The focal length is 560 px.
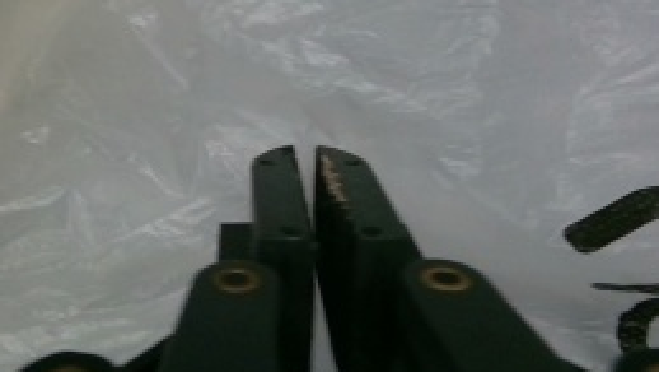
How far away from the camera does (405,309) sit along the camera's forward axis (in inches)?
2.87

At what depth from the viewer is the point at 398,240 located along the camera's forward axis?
84mm

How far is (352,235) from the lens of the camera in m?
0.086

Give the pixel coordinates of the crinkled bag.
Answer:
[479, 39]

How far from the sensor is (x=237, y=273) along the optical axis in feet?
0.254

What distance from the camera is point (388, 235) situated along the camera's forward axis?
84mm

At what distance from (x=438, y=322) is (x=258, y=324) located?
0.071 ft

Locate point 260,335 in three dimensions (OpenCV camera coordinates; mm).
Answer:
(-8, 18, 67)

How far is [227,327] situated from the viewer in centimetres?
6.7

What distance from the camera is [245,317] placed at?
7.0cm

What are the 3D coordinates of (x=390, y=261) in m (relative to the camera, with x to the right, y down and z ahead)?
(0.009, 0.011, 0.083)

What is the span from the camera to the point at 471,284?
75mm
